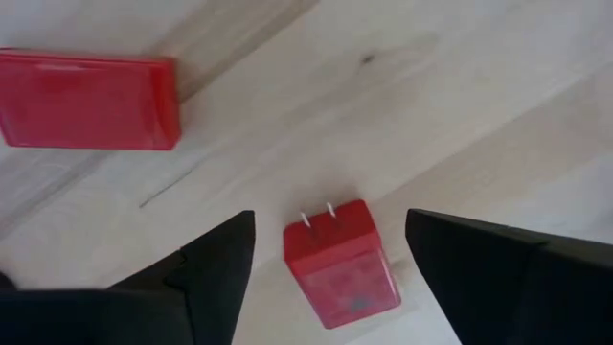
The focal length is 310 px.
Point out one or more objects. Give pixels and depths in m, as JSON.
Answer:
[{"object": "red plug-shaped block", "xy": [341, 264], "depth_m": 0.145}]

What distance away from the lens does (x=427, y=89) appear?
13.9 cm

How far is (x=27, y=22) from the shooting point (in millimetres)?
114

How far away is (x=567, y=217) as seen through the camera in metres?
0.182

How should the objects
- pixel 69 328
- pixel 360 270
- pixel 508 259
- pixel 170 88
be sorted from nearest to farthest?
1. pixel 69 328
2. pixel 508 259
3. pixel 170 88
4. pixel 360 270

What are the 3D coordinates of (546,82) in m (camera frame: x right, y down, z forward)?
(0.111, -0.041, 0.142)

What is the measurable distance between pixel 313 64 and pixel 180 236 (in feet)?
0.361

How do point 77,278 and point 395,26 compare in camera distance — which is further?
point 77,278

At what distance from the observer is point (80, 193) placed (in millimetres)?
147

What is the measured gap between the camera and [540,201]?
0.175m

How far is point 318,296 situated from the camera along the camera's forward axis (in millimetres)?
154

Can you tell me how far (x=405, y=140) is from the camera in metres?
0.149

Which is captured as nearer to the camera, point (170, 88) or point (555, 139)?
point (170, 88)

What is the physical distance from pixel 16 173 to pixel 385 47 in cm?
17.3

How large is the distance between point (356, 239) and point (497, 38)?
4.15 inches

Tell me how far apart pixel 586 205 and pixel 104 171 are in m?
0.260

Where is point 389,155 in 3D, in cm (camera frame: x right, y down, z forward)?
(4.1, -0.8, 15.2)

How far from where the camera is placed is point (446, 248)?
0.268ft
